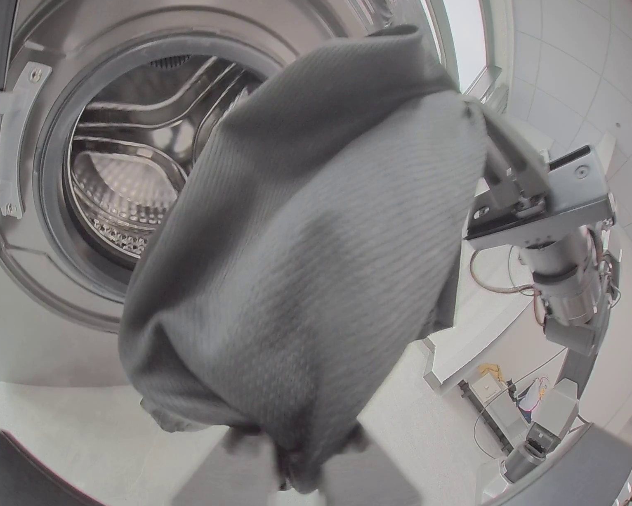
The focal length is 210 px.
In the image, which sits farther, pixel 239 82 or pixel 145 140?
pixel 239 82

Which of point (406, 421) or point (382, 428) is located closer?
point (382, 428)

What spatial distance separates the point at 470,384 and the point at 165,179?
9.376ft

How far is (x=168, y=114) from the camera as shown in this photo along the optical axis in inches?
12.22

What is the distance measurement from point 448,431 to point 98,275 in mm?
1937

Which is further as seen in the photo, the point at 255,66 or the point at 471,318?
the point at 471,318

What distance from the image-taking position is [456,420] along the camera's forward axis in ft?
4.243

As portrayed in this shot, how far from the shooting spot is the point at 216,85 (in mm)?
338

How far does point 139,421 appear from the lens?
278mm

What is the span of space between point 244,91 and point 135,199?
1.132 feet

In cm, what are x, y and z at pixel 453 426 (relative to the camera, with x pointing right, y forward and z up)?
(108.2, 118.2, -128.0)

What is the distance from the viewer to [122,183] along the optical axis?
1.098ft

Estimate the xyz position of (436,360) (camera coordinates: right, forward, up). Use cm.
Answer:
(107.9, 164.3, -92.6)

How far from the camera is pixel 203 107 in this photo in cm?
34.7

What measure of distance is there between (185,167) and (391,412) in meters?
1.329

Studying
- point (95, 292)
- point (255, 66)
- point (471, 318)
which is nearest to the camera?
point (255, 66)

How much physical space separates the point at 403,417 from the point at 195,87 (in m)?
1.545

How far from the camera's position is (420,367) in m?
1.627

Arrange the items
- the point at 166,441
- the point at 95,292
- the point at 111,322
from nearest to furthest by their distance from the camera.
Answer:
1. the point at 95,292
2. the point at 111,322
3. the point at 166,441

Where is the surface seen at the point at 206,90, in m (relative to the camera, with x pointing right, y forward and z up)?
(-0.209, 0.331, 0.328)

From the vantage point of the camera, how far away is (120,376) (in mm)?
284

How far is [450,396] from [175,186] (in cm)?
246.3

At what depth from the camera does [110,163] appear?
298 mm
